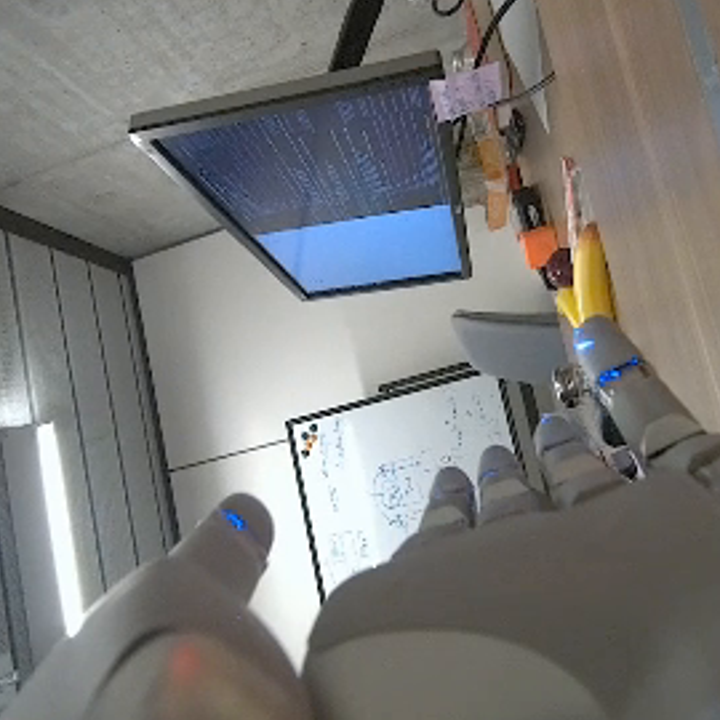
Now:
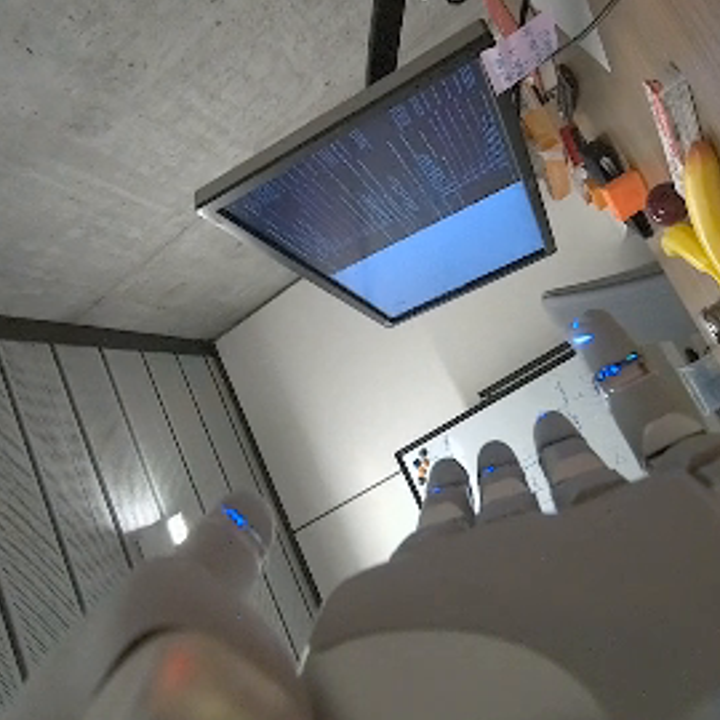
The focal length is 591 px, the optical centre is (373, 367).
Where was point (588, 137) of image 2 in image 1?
[525, 181]
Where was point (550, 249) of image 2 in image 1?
[465, 274]
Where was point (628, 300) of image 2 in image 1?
[524, 340]
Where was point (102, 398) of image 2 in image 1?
out of view
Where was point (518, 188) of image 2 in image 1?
[445, 210]
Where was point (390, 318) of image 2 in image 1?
[307, 293]
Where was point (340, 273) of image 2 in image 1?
[263, 236]
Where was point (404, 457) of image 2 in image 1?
[293, 426]
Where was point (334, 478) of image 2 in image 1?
[222, 431]
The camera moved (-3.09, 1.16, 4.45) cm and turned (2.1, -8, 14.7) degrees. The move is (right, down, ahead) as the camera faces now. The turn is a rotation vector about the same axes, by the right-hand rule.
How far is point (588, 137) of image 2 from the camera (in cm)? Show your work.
In image 1: (525, 181)
Lens distortion: small, but non-square pixels can throw off triangulation
Depth ≈ 117.3 cm
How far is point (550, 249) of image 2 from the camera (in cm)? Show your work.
In image 1: (465, 274)
Lens distortion: small, but non-square pixels can throw off triangulation
Depth ≈ 113.3 cm
